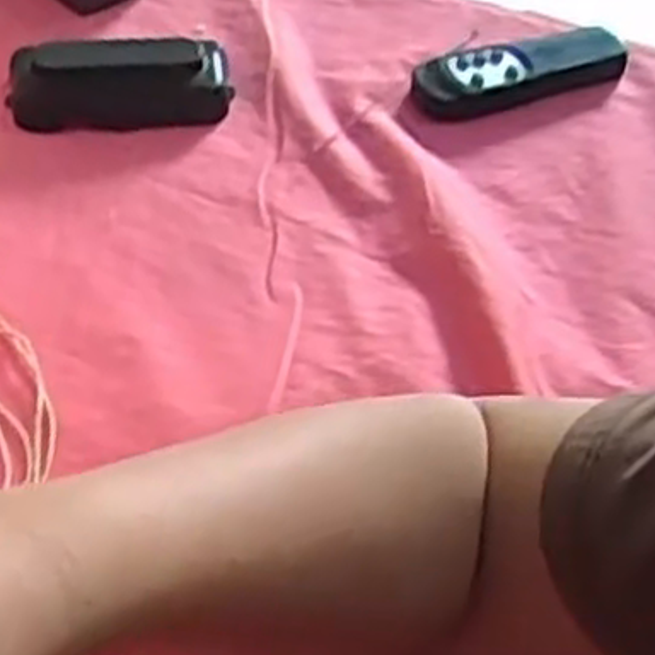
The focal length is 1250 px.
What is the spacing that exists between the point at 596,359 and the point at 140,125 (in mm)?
255

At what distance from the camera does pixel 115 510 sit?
0.277 meters

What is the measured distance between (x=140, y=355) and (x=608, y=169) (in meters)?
0.251

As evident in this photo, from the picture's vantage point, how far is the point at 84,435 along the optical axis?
1.604ft

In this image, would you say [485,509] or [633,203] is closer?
[485,509]

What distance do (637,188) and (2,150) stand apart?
1.014 feet

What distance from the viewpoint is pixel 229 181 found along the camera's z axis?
600 millimetres

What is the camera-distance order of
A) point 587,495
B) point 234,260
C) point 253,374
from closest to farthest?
point 587,495 < point 253,374 < point 234,260

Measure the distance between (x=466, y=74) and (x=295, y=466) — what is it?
14.61 inches

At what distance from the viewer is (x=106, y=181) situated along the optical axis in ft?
1.953

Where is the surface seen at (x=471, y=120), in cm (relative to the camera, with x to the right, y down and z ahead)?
(7.3, -10.4, 64.6)

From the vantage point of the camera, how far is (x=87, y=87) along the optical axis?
619 mm

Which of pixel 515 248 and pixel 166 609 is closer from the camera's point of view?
pixel 166 609

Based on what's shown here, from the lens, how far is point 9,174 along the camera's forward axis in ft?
1.977

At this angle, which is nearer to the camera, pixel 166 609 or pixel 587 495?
pixel 166 609

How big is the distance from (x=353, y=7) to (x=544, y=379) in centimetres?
29.2

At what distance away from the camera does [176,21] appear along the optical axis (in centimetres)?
69.5

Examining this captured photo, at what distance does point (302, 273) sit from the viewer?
0.556m

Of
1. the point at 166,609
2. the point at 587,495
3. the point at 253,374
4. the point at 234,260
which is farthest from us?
the point at 234,260

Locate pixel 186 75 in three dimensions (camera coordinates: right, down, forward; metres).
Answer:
(-0.070, -0.125, 0.634)

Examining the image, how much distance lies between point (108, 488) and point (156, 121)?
371 mm

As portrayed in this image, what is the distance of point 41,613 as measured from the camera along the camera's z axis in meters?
0.241

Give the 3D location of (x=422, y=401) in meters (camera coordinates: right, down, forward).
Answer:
(0.030, 0.023, 0.392)
